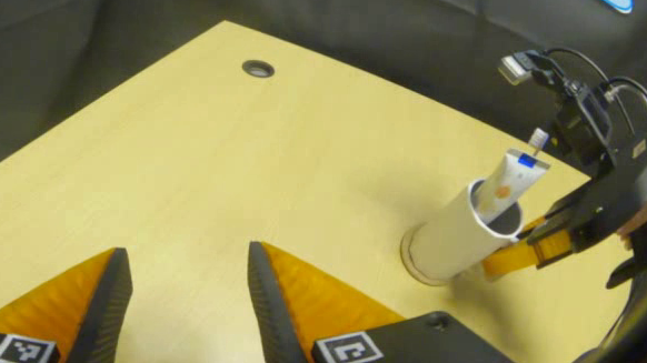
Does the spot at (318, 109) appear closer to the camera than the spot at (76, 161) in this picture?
Nope
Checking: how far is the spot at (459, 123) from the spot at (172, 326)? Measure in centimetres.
Approx. 68.2cm
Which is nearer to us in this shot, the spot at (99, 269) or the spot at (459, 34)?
The spot at (99, 269)
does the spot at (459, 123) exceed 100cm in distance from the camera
Nope
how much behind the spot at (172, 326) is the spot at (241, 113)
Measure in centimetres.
Approx. 24.2cm
